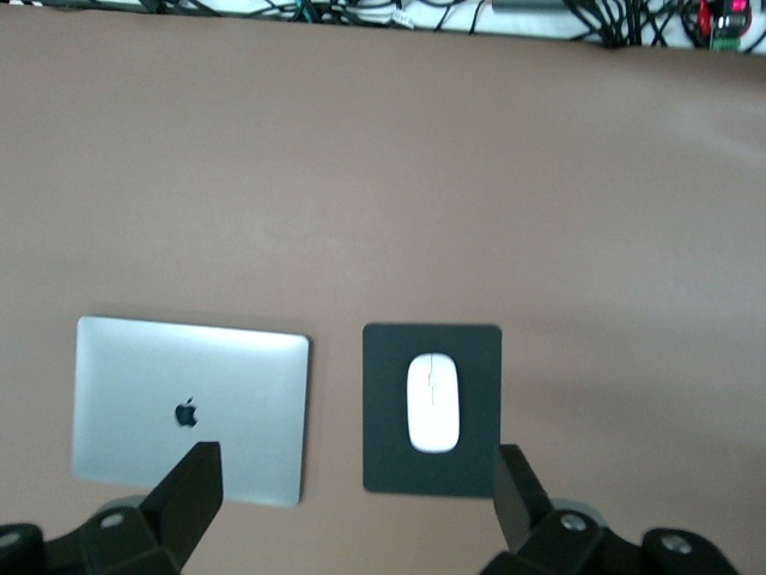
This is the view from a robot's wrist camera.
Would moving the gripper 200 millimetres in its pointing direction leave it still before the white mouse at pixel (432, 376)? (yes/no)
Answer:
Yes.
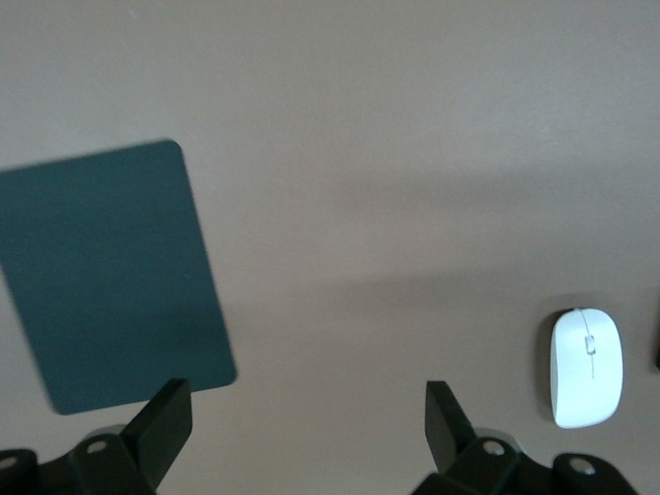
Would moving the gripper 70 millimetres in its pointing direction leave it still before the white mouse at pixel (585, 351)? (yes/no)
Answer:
Yes.
